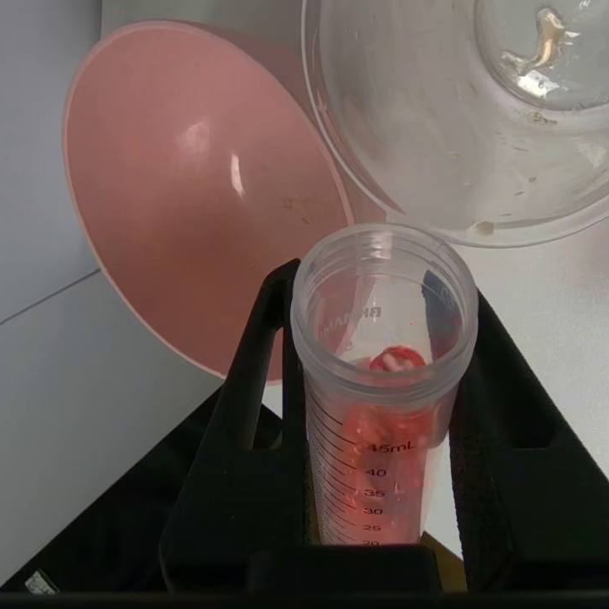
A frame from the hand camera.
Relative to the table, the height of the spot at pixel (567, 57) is 0.0 cm.
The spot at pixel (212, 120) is 2.5 cm above the table.
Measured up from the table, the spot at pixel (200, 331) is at 6.4 cm.
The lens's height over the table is 22.1 cm.
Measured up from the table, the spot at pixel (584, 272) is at 0.0 cm.
